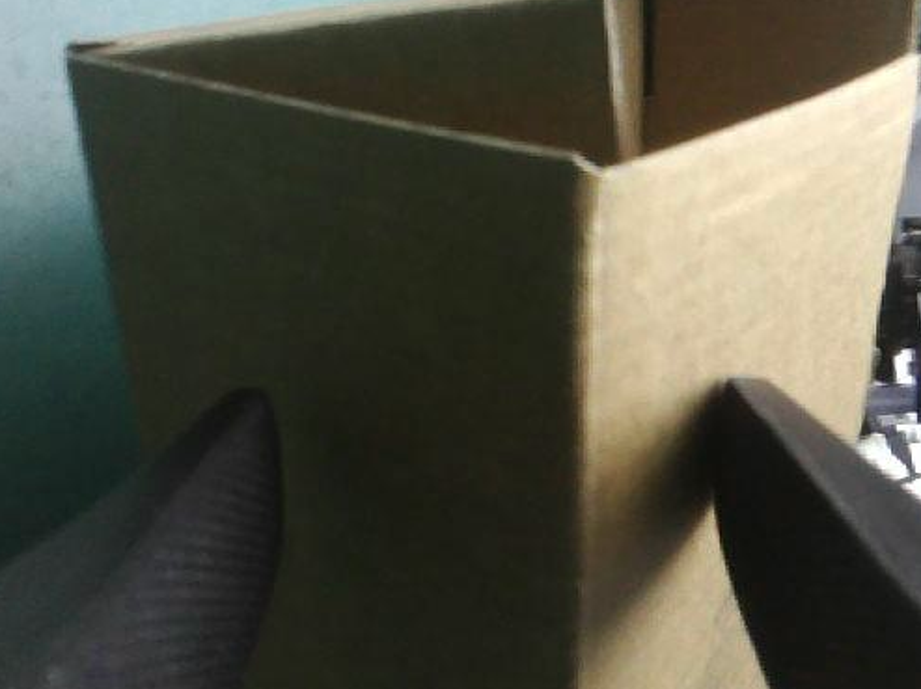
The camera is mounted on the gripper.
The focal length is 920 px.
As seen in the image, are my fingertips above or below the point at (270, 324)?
Below
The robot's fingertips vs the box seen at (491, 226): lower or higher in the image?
Lower
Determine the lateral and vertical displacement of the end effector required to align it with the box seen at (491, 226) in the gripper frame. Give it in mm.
Left: 2 mm and up: 38 mm
